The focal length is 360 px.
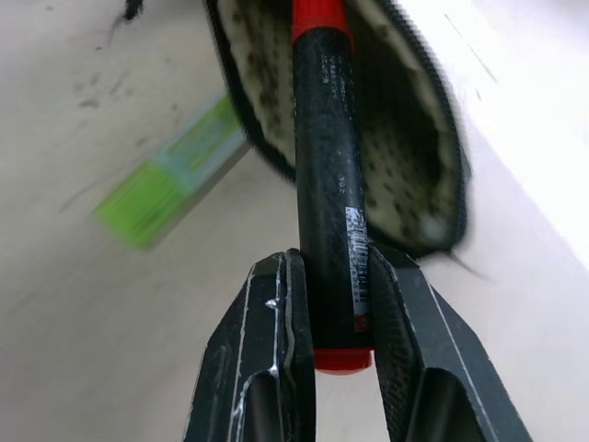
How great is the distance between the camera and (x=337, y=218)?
90mm

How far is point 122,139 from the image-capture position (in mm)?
170

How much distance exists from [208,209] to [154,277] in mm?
39

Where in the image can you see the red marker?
(327, 183)

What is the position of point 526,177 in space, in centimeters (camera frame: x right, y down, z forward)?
(14.0, -2.6, 21.2)

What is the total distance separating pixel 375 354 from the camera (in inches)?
3.24

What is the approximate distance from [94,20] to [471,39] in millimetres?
214

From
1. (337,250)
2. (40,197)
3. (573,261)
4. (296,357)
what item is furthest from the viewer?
(573,261)

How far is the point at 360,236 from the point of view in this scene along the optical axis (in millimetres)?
89

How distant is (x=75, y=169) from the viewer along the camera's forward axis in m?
0.165

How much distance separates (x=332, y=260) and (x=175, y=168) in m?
0.112

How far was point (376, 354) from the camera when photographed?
0.079 m

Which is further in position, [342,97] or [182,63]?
[182,63]

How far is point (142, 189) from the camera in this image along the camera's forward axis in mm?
168

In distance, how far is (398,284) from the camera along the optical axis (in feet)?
0.230

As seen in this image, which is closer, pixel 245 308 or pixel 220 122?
pixel 245 308

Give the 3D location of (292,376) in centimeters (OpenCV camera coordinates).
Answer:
(0.0, 2.6, 6.0)

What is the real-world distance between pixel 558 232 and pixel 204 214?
201mm
